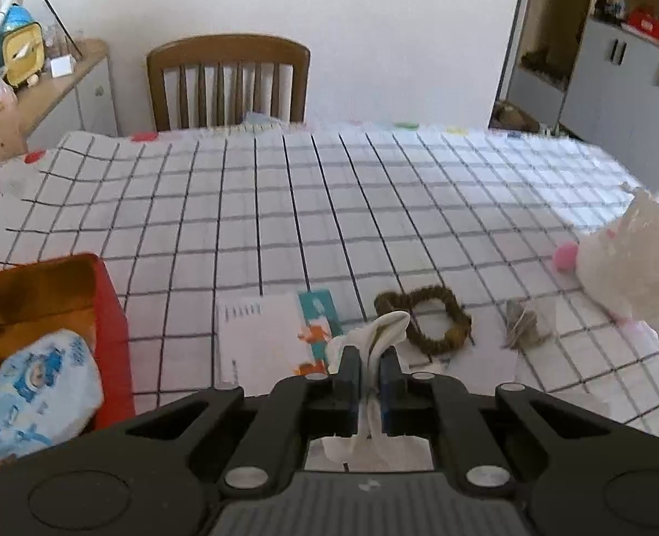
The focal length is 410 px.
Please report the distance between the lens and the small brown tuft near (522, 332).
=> The depth of the small brown tuft near (522, 332) is 0.301 m.
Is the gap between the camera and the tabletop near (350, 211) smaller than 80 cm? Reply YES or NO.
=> YES.
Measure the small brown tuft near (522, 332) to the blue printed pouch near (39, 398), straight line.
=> From the small brown tuft near (522, 332) to the blue printed pouch near (39, 398) it is 0.338 m.
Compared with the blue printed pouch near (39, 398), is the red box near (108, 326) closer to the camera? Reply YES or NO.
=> NO.
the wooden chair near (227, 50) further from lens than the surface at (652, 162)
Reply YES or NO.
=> NO.
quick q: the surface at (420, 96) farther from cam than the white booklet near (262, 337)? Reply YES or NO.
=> YES.
